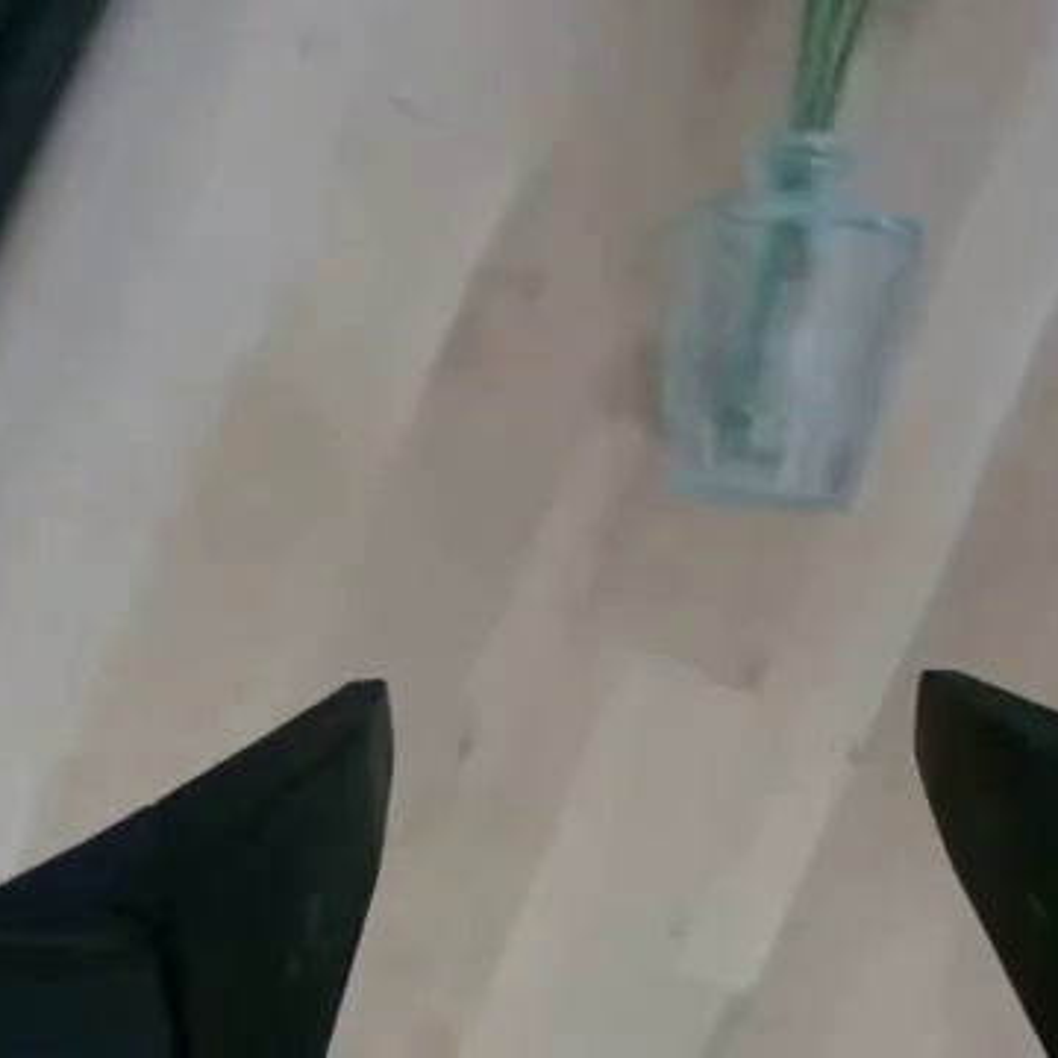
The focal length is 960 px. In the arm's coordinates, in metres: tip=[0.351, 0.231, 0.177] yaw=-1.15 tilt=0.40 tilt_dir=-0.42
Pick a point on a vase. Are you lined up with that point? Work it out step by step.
Vase: at (792, 371)
Going straight down, the gripper lands at: (416, 553)
Error right in the image ≈ 0.121 m
Error up in the image ≈ 0.054 m
Image right, in the arm's axes = (cos(yaw), sin(yaw)) = (cos(-1.15), sin(-1.15)) = (0.408, -0.913)
Image up, in the arm's axes = (-sin(yaw), cos(yaw)) = (0.913, 0.408)
Move = error right × image right + error up × image up = 0.121 × (0.408, -0.913) + 0.054 × (0.913, 0.408) = (0.099, -0.088) m
Goal = tip + move = (0.351, 0.231) + (0.099, -0.088) = (0.450, 0.143) m
Distance to move = √(0.099² + (-0.088)²) = 0.132 m
Lined up (within 0.02 m)? 0.132 ≥ 0.02, so no
